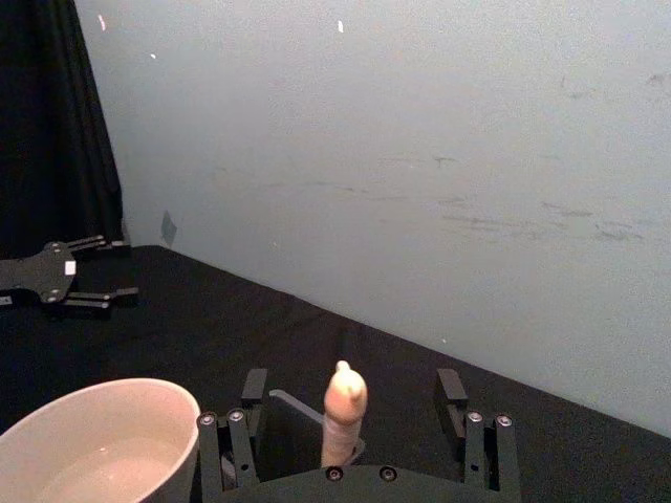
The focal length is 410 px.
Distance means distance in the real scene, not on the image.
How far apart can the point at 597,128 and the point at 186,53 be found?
59.4 centimetres

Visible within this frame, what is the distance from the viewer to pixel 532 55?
1.126 feet

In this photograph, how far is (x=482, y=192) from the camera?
0.403 meters

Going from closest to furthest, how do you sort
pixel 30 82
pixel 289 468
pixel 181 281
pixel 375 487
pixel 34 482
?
1. pixel 375 487
2. pixel 289 468
3. pixel 34 482
4. pixel 181 281
5. pixel 30 82

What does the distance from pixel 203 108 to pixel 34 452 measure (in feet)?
1.743

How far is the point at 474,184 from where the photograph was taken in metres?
0.407

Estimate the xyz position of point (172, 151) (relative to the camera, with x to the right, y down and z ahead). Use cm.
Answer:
(-29.7, -18.6, 76.1)

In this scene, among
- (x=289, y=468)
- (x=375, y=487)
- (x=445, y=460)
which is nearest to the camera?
(x=375, y=487)

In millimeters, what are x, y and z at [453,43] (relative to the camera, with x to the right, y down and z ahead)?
(112, -195, 383)

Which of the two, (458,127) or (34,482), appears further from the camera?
(458,127)

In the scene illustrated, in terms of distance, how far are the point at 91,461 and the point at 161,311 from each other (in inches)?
12.20

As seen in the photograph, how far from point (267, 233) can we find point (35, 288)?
1.083 ft

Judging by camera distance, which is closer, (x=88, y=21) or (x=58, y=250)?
(x=58, y=250)

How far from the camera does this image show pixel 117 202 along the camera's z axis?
970 mm

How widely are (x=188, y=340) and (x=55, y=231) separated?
2.087ft

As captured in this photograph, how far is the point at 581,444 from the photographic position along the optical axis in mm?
341

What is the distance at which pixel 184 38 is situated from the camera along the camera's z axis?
64.8cm

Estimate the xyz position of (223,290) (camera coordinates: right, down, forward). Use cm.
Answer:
(-17.3, 6.2, 65.3)

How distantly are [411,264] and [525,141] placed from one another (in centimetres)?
18.1

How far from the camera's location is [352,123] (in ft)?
1.580

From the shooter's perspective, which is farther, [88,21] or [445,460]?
[88,21]

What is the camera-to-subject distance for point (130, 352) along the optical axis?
50.2 centimetres

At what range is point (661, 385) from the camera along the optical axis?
345 millimetres
